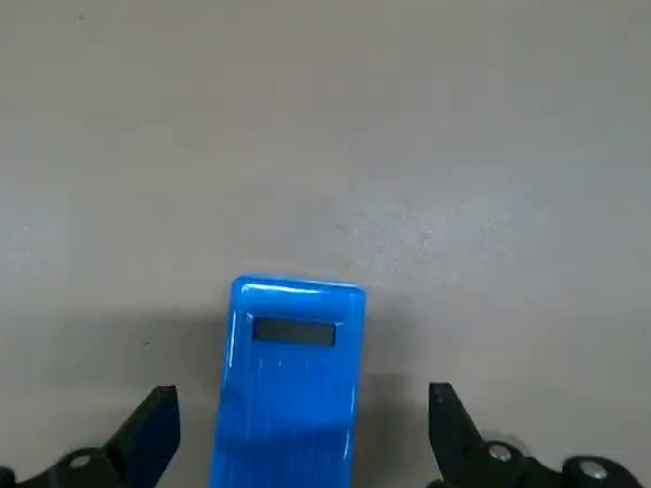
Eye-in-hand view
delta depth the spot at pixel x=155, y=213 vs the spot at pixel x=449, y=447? 0.084 m
